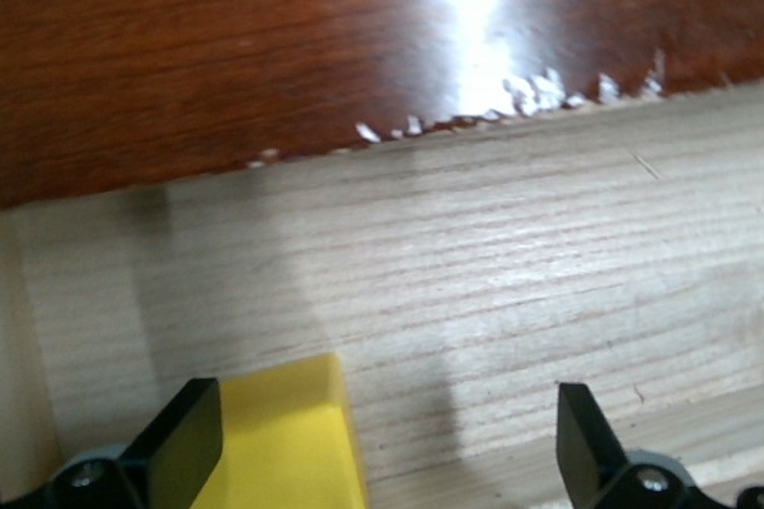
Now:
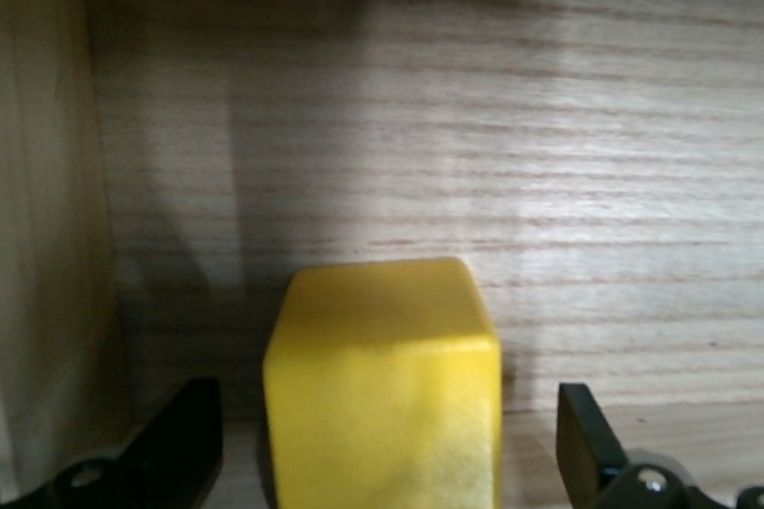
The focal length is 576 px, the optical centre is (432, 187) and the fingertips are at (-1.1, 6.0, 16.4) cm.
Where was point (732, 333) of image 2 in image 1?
[569, 370]
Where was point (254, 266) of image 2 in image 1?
[169, 390]
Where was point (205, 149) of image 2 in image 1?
[116, 304]
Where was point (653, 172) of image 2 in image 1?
[469, 256]
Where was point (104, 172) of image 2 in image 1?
[37, 338]
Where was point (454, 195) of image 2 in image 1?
[318, 303]
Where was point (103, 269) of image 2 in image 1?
[41, 418]
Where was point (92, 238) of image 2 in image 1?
[30, 392]
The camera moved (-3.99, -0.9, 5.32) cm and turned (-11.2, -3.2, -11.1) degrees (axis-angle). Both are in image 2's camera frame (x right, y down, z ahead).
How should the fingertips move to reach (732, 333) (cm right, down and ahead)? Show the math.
Match in image 1: (569, 370)
Lens distortion: small
Corrected for the turn = (569, 370) rotated by (11.2, 3.2, 11.1) degrees = (570, 279)
Parallax in x = 570 - 732 = -162 px
Pixels from centre = 570 - 432 = 138 px
Depth = (focal length · move right - pixels from centre · move ahead) / parallax = (576 · (-3.99) - 138 · 5.32) / (-162) = (-2298.24 - 734.16) / (-162) = -3032.4 / (-162) = 18.7 cm
Right of the camera = (x - centre x) · depth / focal length = (732 - 432) · 18.7 / 576 = 9.7 cm
Down from the camera = (y - centre y) · depth / focal length = (333 - 187) · 18.7 / 576 = 4.7 cm
From the fingertips = (right, down, depth) - fingertips = (9.7, 4.7, 18.7) - (-1.1, 6.0, 16.4) = (10.8, -1.3, 2.3) cm
Between the fingers? no
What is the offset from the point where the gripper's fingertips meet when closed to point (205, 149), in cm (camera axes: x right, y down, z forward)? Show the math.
Match in image 1: (116, 304)
Lens distortion: too large to triangulate
Depth ≈ 15.4 cm
Right of the camera = (x - centre x) · depth / focal length = (205 - 432) · 15.4 / 576 = -6.1 cm
Down from the camera = (y - centre y) · depth / focal length = (149 - 187) · 15.4 / 576 = -1.0 cm
From the fingertips = (right, down, depth) - fingertips = (-6.1, -1.0, 15.4) - (-1.1, 6.0, 16.4) = (-5.0, -7.0, -1.0) cm
Between the fingers? no
